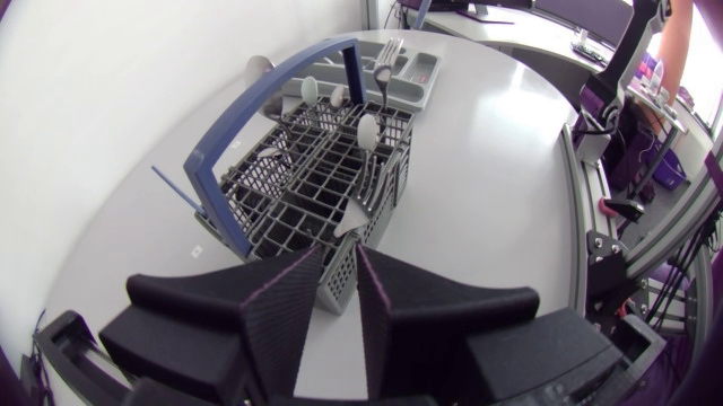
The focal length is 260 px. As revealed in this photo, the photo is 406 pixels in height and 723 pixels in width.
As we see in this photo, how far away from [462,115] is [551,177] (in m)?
0.22

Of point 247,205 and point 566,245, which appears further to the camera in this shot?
point 566,245

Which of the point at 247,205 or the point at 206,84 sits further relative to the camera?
the point at 206,84

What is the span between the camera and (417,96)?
499 mm

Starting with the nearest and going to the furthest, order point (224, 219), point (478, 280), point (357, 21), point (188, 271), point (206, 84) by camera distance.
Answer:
1. point (224, 219)
2. point (478, 280)
3. point (188, 271)
4. point (206, 84)
5. point (357, 21)

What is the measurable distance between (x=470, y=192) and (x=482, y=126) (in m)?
0.18

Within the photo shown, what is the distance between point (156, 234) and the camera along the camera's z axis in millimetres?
344

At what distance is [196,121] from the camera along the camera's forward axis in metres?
0.56

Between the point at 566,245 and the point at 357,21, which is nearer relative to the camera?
the point at 566,245

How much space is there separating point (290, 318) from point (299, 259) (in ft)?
0.07

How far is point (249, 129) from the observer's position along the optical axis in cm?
50.2

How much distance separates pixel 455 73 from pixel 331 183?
55.8cm

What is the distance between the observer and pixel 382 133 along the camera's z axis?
10.20 inches

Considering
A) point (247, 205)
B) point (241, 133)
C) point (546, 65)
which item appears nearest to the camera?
point (247, 205)

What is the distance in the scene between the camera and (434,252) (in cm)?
29.6

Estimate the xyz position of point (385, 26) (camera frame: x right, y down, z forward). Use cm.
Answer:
(20.8, -94.3, 131.3)

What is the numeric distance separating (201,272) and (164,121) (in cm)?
47.5

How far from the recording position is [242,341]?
0.04 m

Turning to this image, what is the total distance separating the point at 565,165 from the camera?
1.174 ft

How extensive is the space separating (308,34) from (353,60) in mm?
876

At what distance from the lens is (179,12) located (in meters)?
0.44

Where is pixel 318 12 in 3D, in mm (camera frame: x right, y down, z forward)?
(-144, -749, 932)

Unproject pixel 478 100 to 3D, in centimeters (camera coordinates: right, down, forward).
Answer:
(28.7, -18.8, 50.5)
